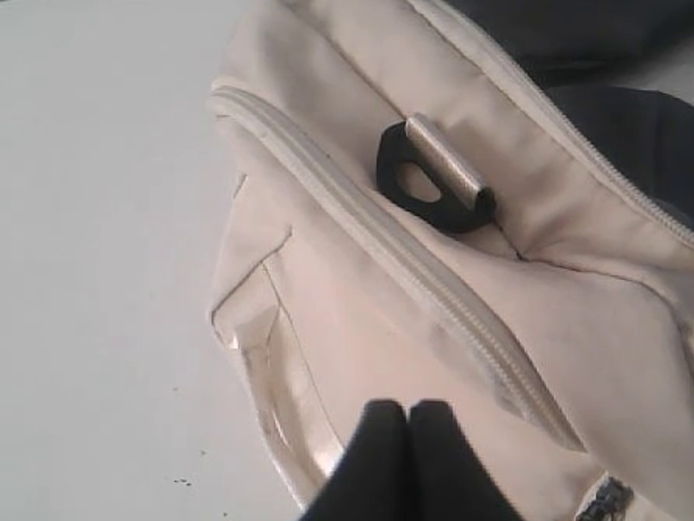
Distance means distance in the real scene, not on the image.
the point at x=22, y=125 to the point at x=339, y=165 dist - 0.39 m
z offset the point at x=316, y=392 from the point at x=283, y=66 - 0.08 m
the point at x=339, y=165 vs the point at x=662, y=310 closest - The point at x=662, y=310
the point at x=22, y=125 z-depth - 0.55 m
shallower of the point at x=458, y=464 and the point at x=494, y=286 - The point at x=458, y=464
